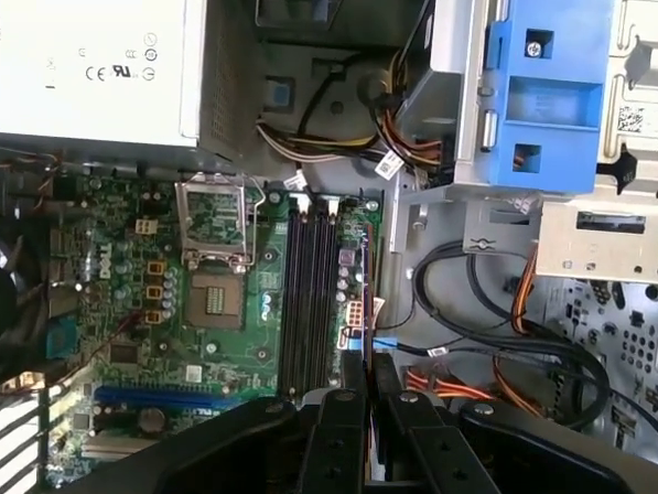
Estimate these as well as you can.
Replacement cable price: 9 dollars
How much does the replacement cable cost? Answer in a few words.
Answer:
9 dollars
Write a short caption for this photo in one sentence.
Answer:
A robot gripper reaches into an open desktop computer case.
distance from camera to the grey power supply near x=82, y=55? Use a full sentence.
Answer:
The distance between the lens and the grey power supply near x=82, y=55 is 175 millimeters.
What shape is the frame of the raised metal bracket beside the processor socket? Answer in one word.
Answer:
Rectangular
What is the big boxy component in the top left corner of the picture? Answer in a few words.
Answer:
A power supply unit
